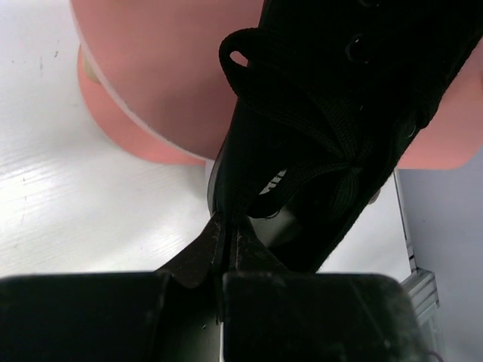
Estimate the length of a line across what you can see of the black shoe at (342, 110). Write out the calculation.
Physical size ≈ 7.9 cm
Opposite edges: (235, 32), (402, 154)
Size in the image = √((402 - 235)² + (154 - 32)²) = 207 px
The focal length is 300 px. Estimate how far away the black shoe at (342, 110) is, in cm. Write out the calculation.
Depth = focal length · physical size / size in the image = 300 · 7.9 / 207 = 11.4 cm
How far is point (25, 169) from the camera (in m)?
0.278
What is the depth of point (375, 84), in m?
0.110
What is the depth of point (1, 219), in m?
0.273
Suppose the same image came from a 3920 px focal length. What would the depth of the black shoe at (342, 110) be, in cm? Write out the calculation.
Depth = focal length · physical size / size in the image = 3920 · 7.9 / 207 = 149.6 cm
